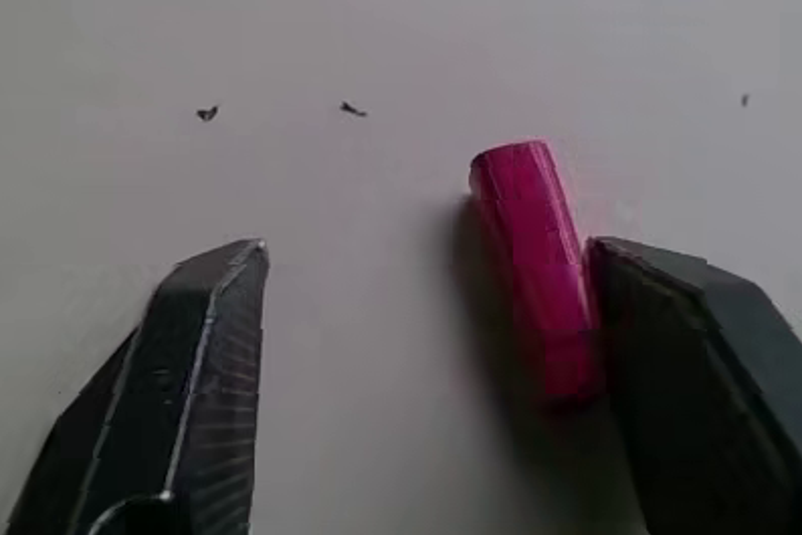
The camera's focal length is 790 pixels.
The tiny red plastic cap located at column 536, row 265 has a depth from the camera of 10 centimeters.
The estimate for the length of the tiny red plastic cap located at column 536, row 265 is 4 centimeters.
